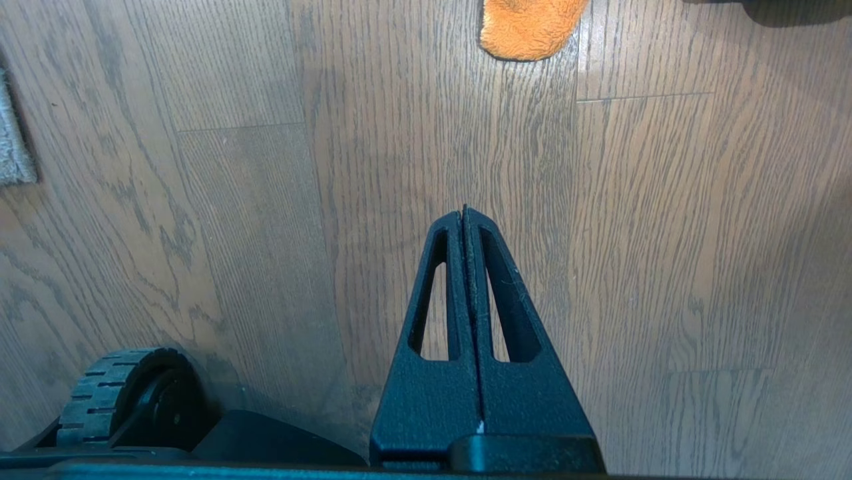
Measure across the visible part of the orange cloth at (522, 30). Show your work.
Real size ≈ 7.4 cm
Opposite edges: (482, 30), (572, 30)
Apparent size = 572 − 482 = 90 px
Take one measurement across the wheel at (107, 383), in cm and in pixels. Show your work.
Real size ≈ 6.0 cm
Opposite edges: (93, 364), (130, 413)
Apparent size = √((130 − 93)² + (413 − 364)²) = 61 px
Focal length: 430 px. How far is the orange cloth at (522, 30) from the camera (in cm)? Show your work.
Distance = focal length × real size ÷ apparent size = 430 × 7.4 ÷ 90 = 35.4 cm
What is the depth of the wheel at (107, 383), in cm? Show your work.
Distance = focal length × real size ÷ apparent size = 430 × 6.0 ÷ 61 = 42.3 cm
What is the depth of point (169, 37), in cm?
38.2
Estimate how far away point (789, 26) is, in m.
0.376
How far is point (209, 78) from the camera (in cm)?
39.4
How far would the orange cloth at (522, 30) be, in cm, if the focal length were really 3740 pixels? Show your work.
Distance = focal length × real size ÷ apparent size = 3740 × 7.4 ÷ 90 = 307.5 cm
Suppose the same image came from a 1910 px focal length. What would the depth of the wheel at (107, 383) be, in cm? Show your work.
Distance = focal length × real size ÷ apparent size = 1910 × 6.0 ÷ 61 = 187.9 cm
